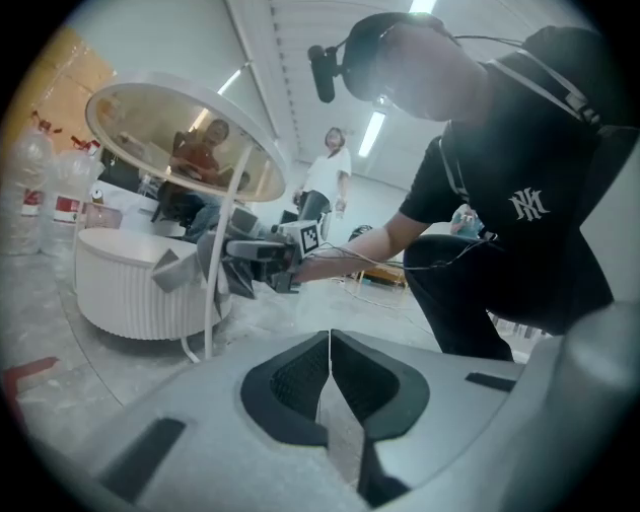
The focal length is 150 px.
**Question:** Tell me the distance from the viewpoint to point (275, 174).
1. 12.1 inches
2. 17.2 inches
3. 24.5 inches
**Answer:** 1.

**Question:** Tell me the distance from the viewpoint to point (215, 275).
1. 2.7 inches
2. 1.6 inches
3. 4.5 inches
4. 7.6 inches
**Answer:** 4.

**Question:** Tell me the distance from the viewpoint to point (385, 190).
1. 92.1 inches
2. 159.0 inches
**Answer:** 2.

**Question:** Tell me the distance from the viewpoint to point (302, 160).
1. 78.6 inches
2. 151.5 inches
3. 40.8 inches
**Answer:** 2.

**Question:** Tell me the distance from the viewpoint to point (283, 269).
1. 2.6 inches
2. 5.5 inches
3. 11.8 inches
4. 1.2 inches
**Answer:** 3.

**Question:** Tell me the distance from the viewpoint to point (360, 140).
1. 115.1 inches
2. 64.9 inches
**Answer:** 1.

